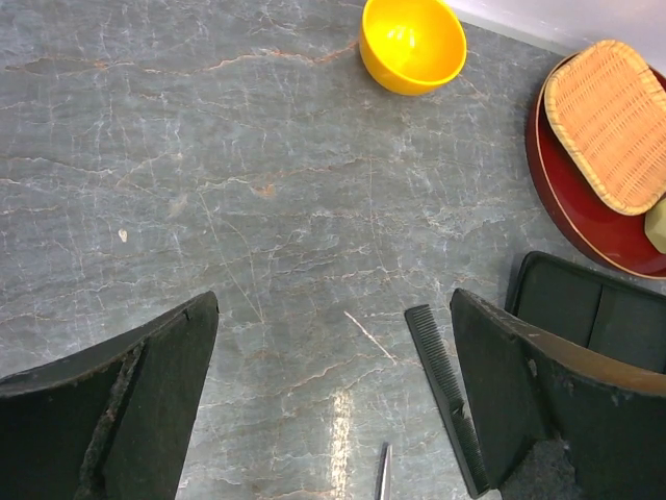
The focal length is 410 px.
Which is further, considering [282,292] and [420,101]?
[420,101]

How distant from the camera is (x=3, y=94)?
0.333 metres

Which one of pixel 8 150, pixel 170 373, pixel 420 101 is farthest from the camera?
pixel 420 101

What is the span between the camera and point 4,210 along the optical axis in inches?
12.41

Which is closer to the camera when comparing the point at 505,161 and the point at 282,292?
the point at 282,292

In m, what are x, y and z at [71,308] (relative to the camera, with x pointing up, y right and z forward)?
(-0.045, -0.209, 0.314)

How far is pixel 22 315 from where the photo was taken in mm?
304

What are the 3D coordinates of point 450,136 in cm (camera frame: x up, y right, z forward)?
(12.8, 12.4, 45.4)

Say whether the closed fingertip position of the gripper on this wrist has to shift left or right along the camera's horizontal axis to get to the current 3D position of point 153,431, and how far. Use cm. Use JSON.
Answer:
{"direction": "left", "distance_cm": 4.3}

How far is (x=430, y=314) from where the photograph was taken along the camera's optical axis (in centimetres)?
40.1

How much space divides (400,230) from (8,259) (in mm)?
332

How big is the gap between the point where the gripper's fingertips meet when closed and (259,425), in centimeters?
23.3

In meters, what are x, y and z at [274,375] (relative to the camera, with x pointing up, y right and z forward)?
(-0.106, -0.055, 0.347)

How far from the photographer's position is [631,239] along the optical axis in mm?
495

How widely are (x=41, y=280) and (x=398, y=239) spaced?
1.009ft

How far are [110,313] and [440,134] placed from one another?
367mm

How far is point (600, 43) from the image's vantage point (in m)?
0.507

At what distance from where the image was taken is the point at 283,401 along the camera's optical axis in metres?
0.345

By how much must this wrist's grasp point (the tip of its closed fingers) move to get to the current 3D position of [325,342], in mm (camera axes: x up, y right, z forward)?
(-63, -11, 216)

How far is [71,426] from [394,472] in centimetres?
34.8

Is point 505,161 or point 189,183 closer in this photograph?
point 189,183

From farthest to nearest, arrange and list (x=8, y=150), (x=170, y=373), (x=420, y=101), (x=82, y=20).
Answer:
1. (x=420, y=101)
2. (x=82, y=20)
3. (x=8, y=150)
4. (x=170, y=373)

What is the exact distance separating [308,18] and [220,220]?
245 mm

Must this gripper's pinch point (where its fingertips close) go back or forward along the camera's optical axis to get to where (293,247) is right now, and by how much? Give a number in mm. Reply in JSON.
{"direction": "forward", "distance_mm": 227}

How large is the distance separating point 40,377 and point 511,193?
47.0 centimetres

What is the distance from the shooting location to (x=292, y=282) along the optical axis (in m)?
0.369

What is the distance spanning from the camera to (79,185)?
335 mm
